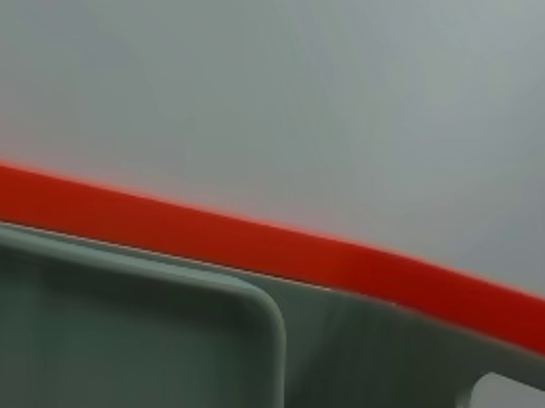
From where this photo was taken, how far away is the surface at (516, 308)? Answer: 578 millimeters
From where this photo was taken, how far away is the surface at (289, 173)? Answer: 612 millimeters
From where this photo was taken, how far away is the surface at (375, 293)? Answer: 620 millimeters
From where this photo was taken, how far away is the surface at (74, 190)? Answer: 528 millimeters
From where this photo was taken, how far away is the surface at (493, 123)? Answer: 683 millimeters
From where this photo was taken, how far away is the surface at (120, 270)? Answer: 252 millimeters
